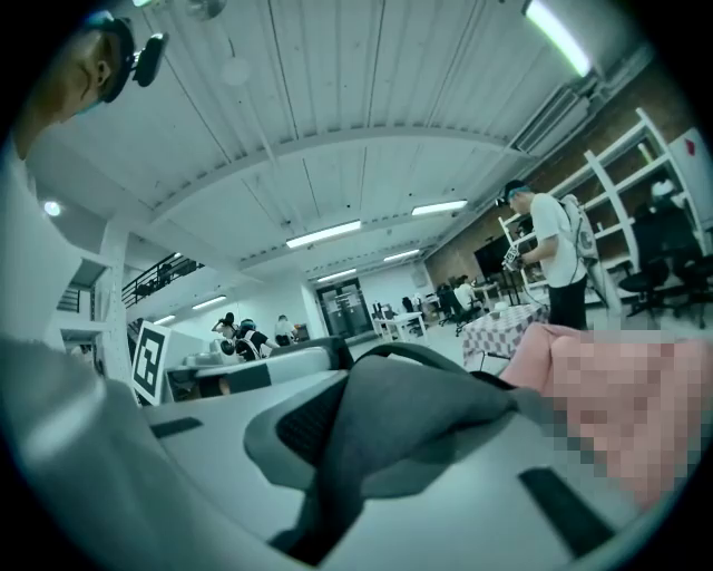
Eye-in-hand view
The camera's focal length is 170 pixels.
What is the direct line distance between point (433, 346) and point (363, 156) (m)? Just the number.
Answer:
3.59
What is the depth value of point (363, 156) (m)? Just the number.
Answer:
1.78
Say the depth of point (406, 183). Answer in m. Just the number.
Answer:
2.48
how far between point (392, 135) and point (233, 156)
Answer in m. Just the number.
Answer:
1.63
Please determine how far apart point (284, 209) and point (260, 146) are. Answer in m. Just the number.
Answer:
1.08
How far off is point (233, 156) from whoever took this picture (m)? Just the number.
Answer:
1.19
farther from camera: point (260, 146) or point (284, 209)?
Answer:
point (284, 209)
